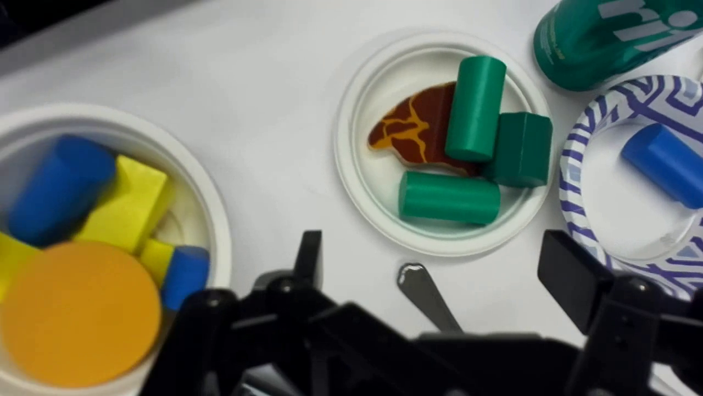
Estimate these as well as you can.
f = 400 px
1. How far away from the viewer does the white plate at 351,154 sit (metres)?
Approximately 0.269 metres.
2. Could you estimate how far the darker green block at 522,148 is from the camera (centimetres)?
Approximately 24.8 centimetres.
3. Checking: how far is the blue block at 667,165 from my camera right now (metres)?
Approximately 0.282 metres.
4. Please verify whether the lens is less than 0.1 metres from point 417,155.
Nope.
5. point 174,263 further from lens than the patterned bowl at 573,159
Nope.
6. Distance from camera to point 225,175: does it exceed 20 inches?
Nope.
